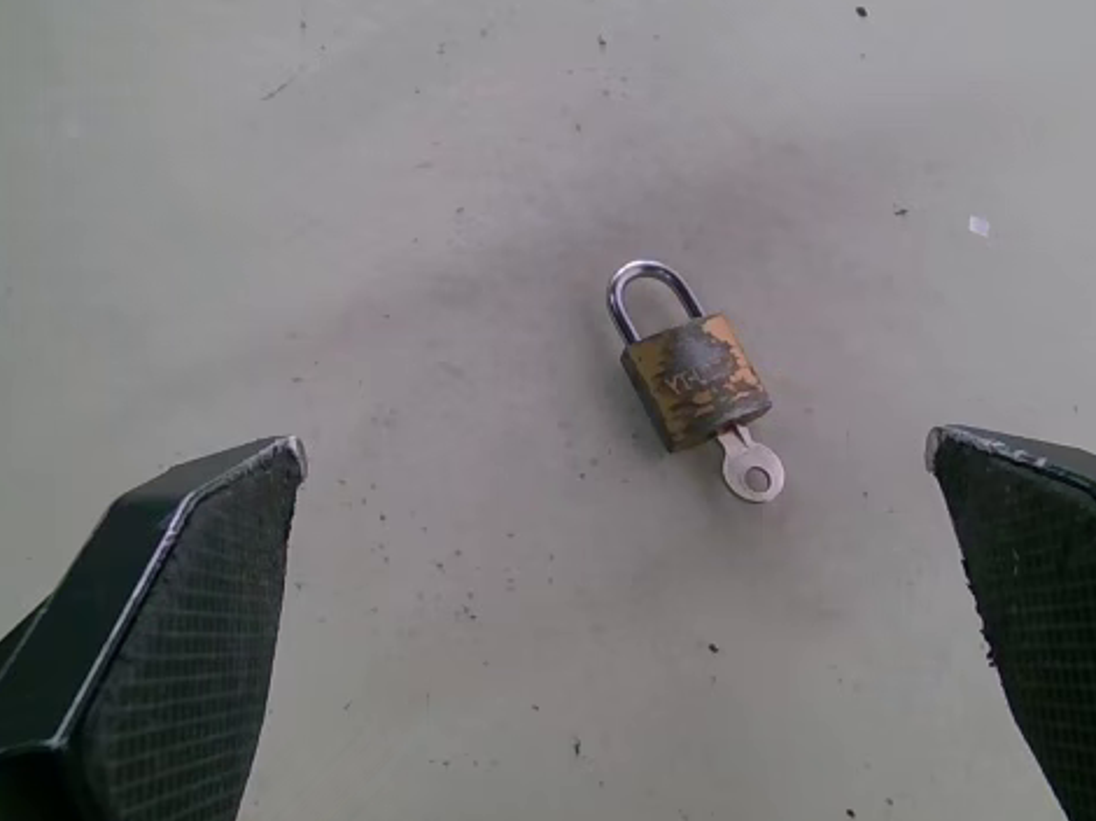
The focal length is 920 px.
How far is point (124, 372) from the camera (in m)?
0.18
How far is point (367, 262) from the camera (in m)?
0.20
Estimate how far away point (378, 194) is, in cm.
20.6
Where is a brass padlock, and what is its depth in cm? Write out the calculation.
Location: (700, 388)
Edge pixels: (632, 263), (760, 502)
Span in the image = sqrt((760 - 632)^2 + (502 - 263)^2) = 271 px
Physical span: about 5.8 cm
Depth = focal length * physical span / span in the image = 920 * 5.8 / 271 = 19.7 cm
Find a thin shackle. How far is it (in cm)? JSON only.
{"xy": [642, 269], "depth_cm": 19.9}
